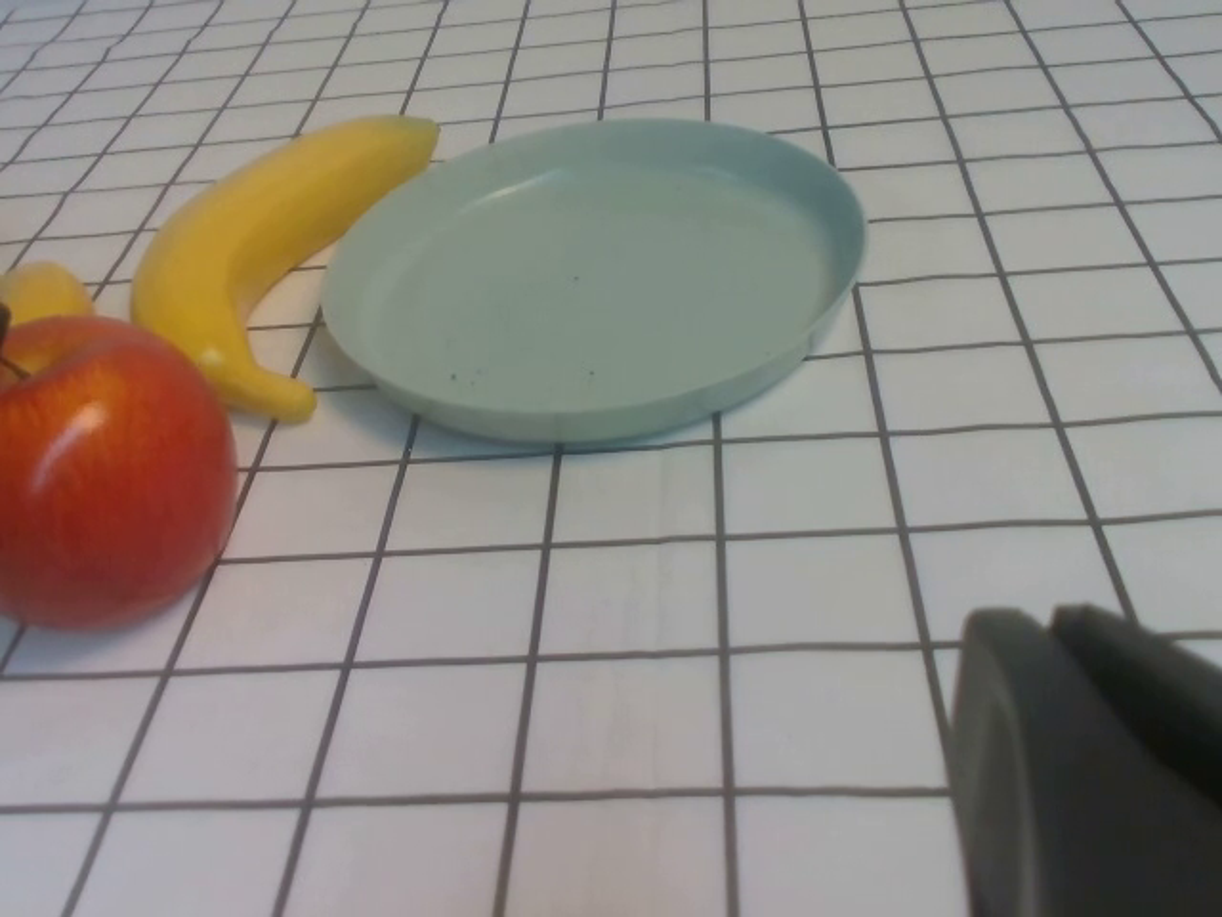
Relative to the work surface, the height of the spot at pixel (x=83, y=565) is 37 mm.
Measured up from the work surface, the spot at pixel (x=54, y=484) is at 57 mm.
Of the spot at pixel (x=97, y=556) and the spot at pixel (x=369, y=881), the spot at pixel (x=97, y=556) is higher.
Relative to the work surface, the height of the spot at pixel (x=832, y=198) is 15 mm.
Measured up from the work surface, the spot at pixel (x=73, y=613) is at 23 mm.
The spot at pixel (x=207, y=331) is 27 mm above the work surface.
